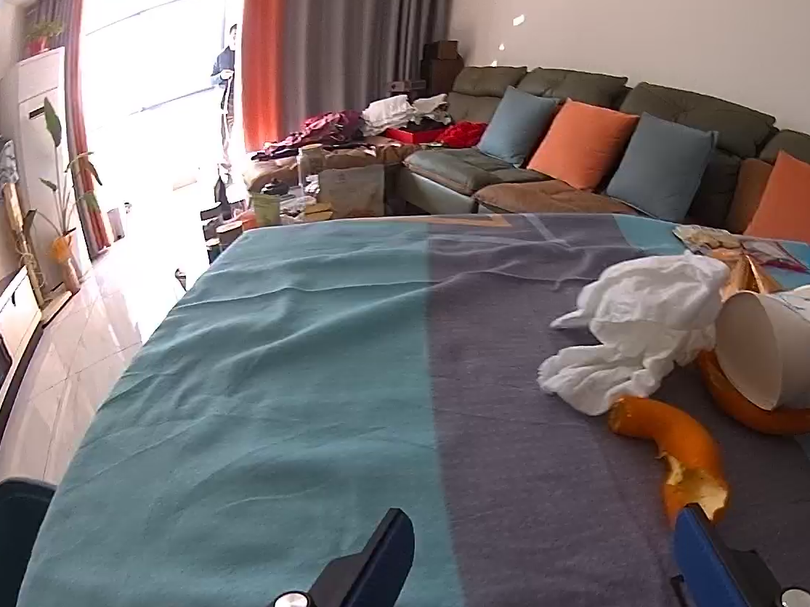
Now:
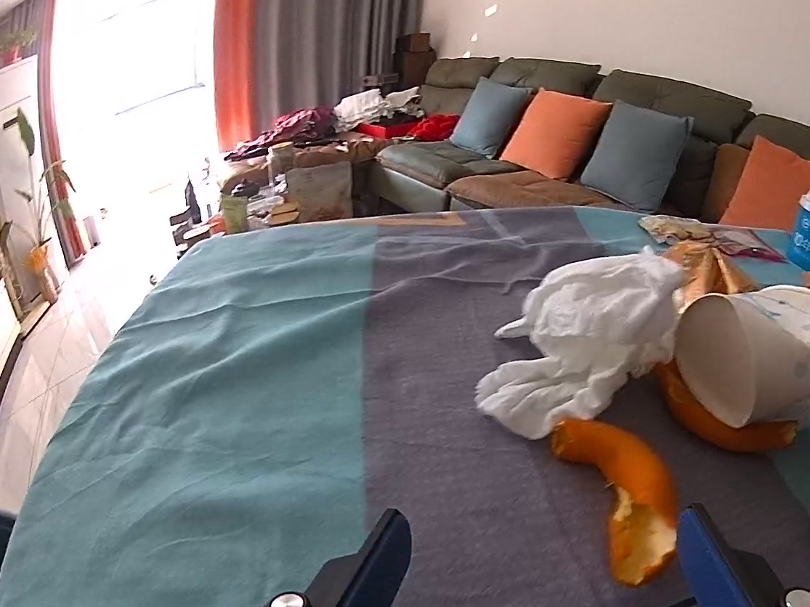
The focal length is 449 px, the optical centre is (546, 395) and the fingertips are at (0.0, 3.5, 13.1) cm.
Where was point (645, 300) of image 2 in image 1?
[697, 292]
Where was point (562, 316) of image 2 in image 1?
[623, 304]
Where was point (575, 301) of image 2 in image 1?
[635, 291]
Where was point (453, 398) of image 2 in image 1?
[516, 379]
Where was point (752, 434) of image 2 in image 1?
[781, 417]
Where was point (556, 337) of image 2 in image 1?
[616, 324]
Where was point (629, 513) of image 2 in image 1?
[681, 480]
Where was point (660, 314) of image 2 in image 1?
[710, 305]
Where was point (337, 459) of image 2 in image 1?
[409, 428]
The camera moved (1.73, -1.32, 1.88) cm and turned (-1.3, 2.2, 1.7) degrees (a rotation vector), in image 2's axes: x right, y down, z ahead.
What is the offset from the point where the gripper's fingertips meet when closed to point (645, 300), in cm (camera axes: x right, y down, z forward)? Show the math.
Match in image 1: (697, 292)
Lens distortion: too large to triangulate
Depth by eye: about 14.2 cm
Right of the camera = (x - centre x) * depth / focal length = (645 - 546) * 14.2 / 449 = 3.1 cm
Down from the camera = (y - centre y) * depth / focal length = (300 - 395) * 14.2 / 449 = -3.0 cm
From the fingertips = (right, down, depth) - fingertips = (3.1, -3.0, 14.2) - (0.0, 3.5, 13.1) = (3.1, -6.5, 1.1) cm
Between the fingers? no
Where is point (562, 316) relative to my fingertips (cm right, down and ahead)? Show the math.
Match in image 1: (623, 304)
Lens distortion: small
With the camera's turn undone = (623, 304) rotated by (1.3, -2.2, -1.7) degrees = (603, 292)
Shift in x = 603 - 562 = 41 px
Pixels from centre = 603 - 546 = 57 px
Depth = (focal length * move right - pixels from centre * move ahead) / shift = (449 * 1.73 - 57 * 1.88) / 41 = (776.77 - 107.16) / 41 = 669.61 / 41 = 16.3 cm
Right of the camera = (x - centre x) * depth / focal length = (562 - 546) * 16.3 / 449 = 0.6 cm
Down from the camera = (y - centre y) * depth / focal length = (316 - 395) * 16.3 / 449 = -2.9 cm
From the fingertips = (right, down, depth) - fingertips = (0.6, -2.9, 16.3) - (0.0, 3.5, 13.1) = (0.6, -6.4, 3.2) cm
Between the fingers? no
